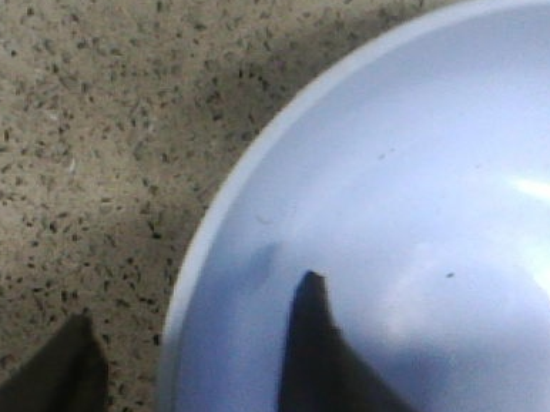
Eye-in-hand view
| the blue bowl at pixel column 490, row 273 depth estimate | 16.1 cm |
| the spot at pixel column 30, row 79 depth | 15.5 cm |
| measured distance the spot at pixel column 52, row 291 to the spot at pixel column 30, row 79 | 4.8 cm |
